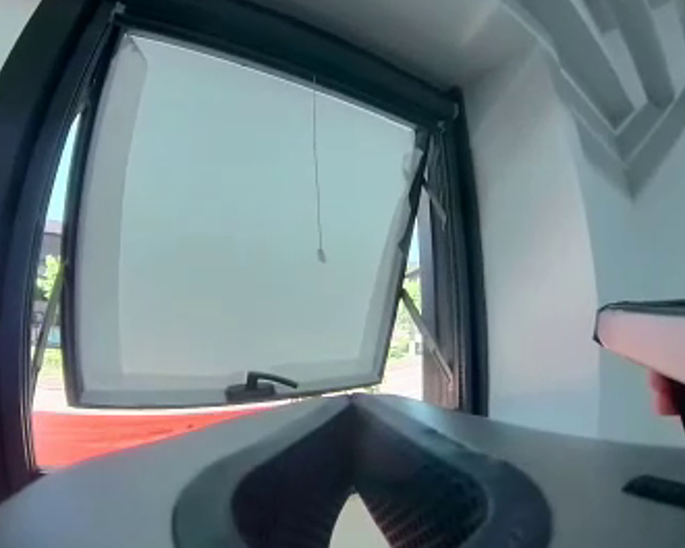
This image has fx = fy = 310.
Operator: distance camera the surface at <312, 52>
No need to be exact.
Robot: Approximately 553 mm
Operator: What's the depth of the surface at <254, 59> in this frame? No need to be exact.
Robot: Approximately 529 mm
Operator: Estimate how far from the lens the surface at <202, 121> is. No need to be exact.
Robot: Approximately 590 mm
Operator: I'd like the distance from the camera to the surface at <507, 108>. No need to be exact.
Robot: Approximately 666 mm
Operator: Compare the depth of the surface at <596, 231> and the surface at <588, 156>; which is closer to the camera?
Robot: The surface at <596, 231>
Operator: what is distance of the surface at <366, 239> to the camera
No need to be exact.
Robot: Approximately 858 mm
